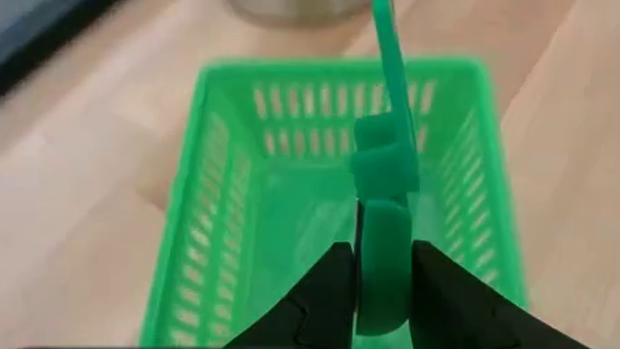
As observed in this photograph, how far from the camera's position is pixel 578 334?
0.564 feet

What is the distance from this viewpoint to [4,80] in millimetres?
263

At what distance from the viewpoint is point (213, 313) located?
0.563 feet

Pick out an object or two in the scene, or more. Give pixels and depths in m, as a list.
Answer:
- empty green bin (209, 208): 0.177 m
- small green stapler (383, 168): 0.092 m

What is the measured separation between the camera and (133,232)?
0.214 meters

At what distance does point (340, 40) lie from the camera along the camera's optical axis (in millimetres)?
263

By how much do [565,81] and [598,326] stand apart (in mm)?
130

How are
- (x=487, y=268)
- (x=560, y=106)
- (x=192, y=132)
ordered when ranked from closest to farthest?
(x=487, y=268)
(x=192, y=132)
(x=560, y=106)

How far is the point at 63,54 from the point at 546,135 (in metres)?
0.281

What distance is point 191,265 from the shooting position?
161 mm

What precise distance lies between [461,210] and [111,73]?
0.211 m

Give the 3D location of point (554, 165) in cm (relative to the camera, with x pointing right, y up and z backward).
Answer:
(12.0, 0.4, -21.0)

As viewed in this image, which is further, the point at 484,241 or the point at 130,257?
the point at 130,257

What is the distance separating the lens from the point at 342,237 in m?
0.201

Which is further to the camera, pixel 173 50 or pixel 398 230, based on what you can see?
pixel 173 50

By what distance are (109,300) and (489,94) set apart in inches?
7.16

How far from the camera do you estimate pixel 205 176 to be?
0.575 ft

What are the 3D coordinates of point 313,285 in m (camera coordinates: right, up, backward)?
(0.001, -0.020, -0.081)
